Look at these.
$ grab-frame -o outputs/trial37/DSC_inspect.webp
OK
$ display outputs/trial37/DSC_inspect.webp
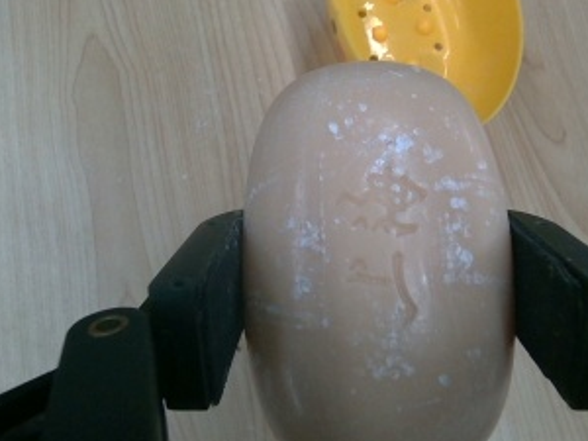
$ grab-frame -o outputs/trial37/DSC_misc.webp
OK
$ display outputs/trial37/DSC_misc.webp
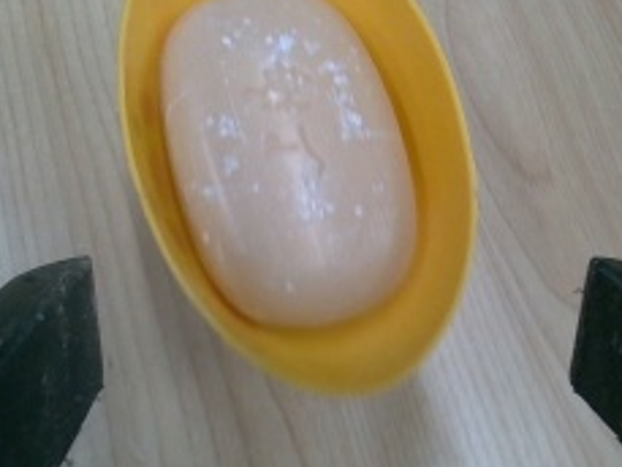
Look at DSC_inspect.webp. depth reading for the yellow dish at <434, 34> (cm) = 17.9
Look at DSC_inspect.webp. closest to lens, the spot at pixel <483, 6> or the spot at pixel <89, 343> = spot at pixel <89, 343>
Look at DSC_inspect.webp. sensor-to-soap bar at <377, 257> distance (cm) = 7.4
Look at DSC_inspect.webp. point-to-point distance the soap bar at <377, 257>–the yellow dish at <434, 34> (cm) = 14.5
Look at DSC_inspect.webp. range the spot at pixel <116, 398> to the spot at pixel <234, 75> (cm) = 18.6
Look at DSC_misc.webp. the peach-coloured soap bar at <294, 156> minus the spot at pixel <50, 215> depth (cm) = -5.0
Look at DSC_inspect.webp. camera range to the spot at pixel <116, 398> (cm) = 5.4
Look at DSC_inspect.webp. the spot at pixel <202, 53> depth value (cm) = 21.7
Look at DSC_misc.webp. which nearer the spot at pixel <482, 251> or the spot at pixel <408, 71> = spot at pixel <408, 71>
